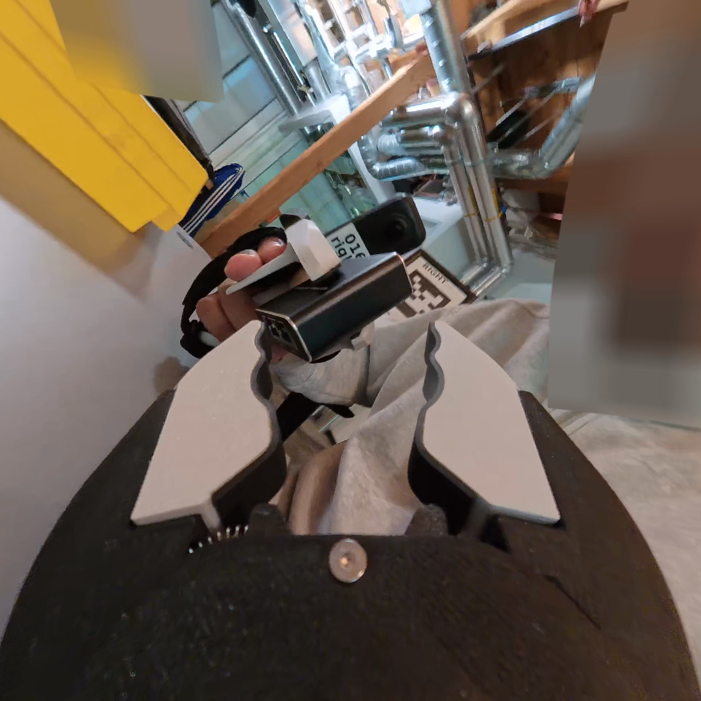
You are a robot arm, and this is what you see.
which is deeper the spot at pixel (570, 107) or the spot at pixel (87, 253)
The spot at pixel (570, 107).
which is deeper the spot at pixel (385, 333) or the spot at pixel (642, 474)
The spot at pixel (385, 333).
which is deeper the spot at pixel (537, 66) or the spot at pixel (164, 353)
The spot at pixel (537, 66).
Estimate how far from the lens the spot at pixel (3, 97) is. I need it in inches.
9.9 inches.
